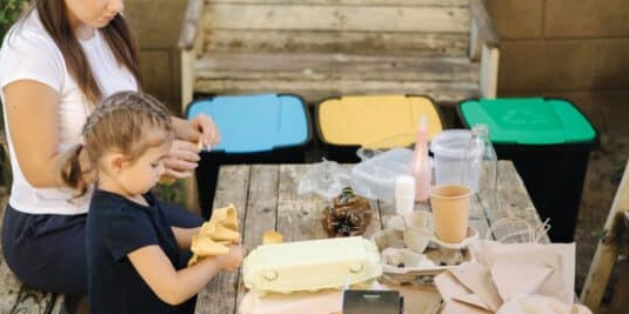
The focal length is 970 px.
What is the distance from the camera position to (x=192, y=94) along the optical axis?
16.7 feet

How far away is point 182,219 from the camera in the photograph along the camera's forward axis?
3402 mm

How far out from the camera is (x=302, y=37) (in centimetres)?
552

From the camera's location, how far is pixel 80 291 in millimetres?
3154

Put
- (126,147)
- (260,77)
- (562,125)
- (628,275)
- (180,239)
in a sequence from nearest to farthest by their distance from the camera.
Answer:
(126,147), (180,239), (628,275), (562,125), (260,77)

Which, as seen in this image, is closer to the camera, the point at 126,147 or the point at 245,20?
the point at 126,147

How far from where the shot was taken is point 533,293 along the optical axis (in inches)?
91.3

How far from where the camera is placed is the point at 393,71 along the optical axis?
5304 millimetres

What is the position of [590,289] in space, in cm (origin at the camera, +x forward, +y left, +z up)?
(376, -106, -51)

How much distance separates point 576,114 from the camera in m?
4.54

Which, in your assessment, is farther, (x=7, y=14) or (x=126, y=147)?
(x=7, y=14)

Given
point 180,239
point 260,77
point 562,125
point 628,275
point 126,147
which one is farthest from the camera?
point 260,77

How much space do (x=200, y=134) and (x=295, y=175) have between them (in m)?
0.37

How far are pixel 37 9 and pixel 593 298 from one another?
2.31 meters

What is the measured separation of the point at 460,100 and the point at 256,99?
109 cm

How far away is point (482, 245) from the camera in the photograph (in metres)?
2.57

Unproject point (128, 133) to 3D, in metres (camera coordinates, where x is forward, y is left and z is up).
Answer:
(2.44, 0.47, 0.06)

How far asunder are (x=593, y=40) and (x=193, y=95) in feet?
8.27

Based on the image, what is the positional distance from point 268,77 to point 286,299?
120 inches

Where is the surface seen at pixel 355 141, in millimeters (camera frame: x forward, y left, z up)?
(4285, -181, 67)

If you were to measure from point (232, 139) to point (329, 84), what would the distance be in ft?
3.64

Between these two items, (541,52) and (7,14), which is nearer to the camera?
(7,14)

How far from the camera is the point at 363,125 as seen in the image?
14.6 feet
